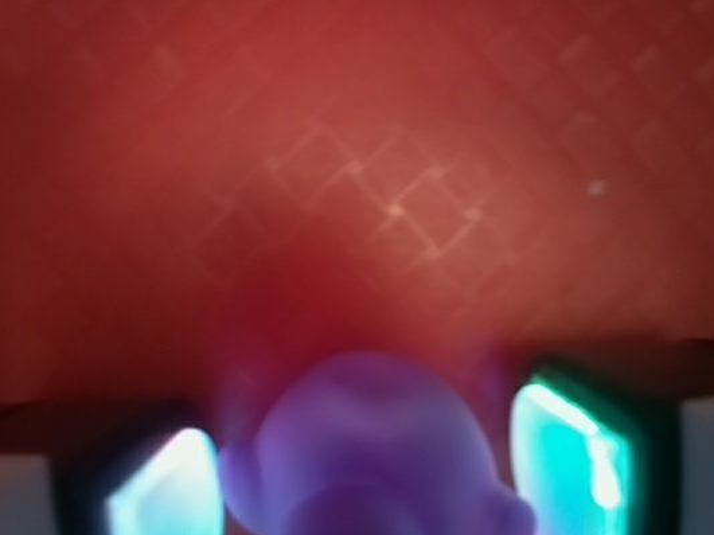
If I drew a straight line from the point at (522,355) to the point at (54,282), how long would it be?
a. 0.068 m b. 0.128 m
a
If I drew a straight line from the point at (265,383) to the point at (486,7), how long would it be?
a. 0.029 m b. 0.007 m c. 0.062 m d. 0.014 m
c
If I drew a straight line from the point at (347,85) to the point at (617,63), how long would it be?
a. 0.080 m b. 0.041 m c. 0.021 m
b
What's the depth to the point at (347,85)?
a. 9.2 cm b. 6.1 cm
b
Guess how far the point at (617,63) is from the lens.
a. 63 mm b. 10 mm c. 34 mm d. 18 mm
a
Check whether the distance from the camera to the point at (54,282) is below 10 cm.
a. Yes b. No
a
